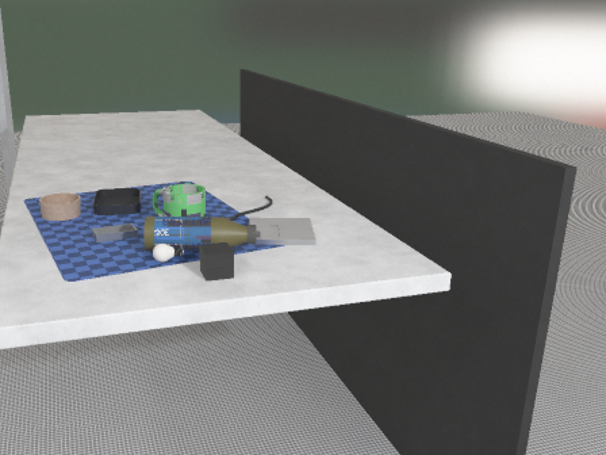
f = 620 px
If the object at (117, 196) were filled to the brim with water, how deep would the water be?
Approximately 16 millimetres
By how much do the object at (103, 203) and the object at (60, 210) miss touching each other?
Approximately 22 millimetres
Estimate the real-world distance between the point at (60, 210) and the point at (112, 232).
Approximately 125 millimetres
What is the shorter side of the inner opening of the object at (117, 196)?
Approximately 83 millimetres
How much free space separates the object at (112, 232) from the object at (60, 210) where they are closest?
Approximately 102 millimetres
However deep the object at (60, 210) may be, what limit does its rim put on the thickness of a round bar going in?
Approximately 65 millimetres
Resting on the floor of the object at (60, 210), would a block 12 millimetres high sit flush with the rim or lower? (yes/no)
Yes
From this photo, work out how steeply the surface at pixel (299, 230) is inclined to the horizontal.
Approximately 0°
